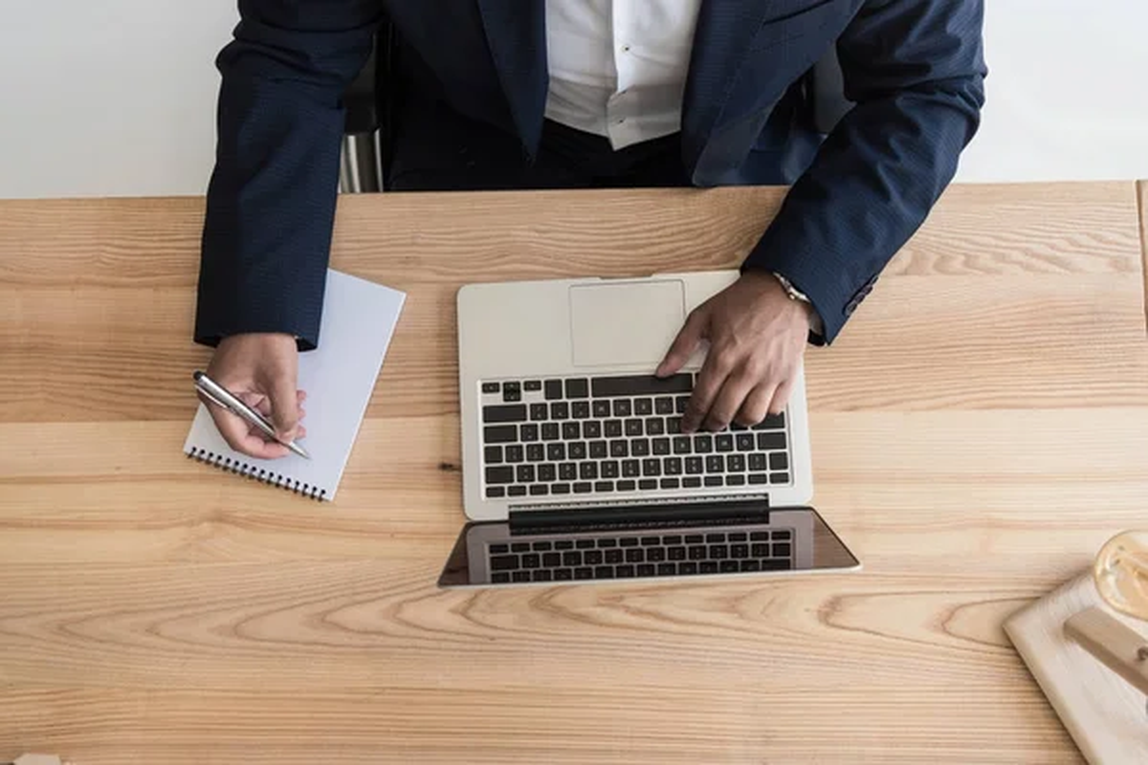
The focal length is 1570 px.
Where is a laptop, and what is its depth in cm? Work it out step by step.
Location: (618, 444)
Edge pixels: (462, 356), (856, 567)
Apparent span = √((856 - 462)² + (567 - 356)²) = 447 px
Actual span ≈ 39.3 cm
Depth = focal length · actual span / apparent span = 1570 · 39.3 / 447 = 138.0 cm
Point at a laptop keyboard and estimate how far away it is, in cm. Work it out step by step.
Location: (615, 438)
Edge pixels: (485, 431), (787, 454)
Apparent span = √((787 - 485)² + (454 - 431)²) = 303 px
Actual span ≈ 26.7 cm
Depth = focal length · actual span / apparent span = 1570 · 26.7 / 303 = 138.3 cm
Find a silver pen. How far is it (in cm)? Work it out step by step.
Location: (240, 410)
Edge pixels: (192, 375), (309, 458)
Apparent span = √((309 - 192)² + (458 - 375)²) = 143 px
Actual span ≈ 12.2 cm
Depth = focal length · actual span / apparent span = 1570 · 12.2 / 143 = 133.9 cm
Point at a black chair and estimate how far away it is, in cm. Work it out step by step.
Location: (385, 102)
Edge pixels: (347, 121), (840, 90)
Apparent span = √((840 - 347)² + (121 - 90)²) = 494 px
Actual span ≈ 49.7 cm
Depth = focal length · actual span / apparent span = 1570 · 49.7 / 494 = 158.0 cm
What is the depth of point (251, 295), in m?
1.380
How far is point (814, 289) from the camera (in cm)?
137.9
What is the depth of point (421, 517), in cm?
137.5
